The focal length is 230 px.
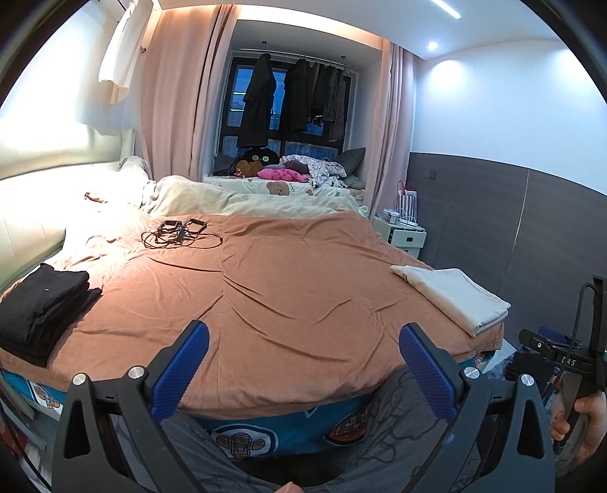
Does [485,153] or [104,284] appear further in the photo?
[485,153]

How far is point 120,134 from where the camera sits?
1.204m

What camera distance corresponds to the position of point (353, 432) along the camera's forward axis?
0.457m

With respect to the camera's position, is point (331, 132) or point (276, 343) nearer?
point (276, 343)

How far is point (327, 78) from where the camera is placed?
5.947 ft

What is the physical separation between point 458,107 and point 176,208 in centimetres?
237.5

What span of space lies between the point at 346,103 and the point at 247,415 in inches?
124.65

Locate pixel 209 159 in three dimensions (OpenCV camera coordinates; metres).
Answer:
(-0.838, -0.882, 1.882)

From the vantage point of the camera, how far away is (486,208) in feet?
4.381

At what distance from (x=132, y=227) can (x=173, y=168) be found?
0.863 meters

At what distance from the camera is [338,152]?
2.782m

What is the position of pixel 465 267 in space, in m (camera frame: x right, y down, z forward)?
(1.298, 0.087, 1.546)

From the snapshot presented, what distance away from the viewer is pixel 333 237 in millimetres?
1145

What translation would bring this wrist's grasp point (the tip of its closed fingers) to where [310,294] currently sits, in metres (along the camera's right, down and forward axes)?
(0.023, 0.072, 0.527)

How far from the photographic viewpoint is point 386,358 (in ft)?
1.411

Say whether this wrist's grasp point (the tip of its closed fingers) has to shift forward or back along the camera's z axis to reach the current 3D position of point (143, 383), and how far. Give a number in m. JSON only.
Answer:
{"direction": "back", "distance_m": 0.061}

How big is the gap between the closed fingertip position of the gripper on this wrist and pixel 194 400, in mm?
320

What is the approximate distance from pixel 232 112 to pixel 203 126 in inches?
42.14

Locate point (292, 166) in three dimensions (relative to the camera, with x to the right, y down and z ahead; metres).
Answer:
(-0.086, -0.816, 2.008)

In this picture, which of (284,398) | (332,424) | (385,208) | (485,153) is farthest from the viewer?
(385,208)

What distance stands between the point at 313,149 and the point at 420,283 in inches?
95.65

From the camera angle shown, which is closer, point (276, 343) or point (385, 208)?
point (276, 343)

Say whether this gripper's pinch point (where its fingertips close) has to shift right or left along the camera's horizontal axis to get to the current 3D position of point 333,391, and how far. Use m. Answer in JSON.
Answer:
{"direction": "right", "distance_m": 0.055}

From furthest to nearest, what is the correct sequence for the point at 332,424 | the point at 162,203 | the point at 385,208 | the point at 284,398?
1. the point at 385,208
2. the point at 162,203
3. the point at 332,424
4. the point at 284,398

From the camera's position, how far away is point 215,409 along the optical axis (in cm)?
30.2

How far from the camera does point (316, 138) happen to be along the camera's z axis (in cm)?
262.1

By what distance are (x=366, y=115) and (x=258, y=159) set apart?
132.5 cm
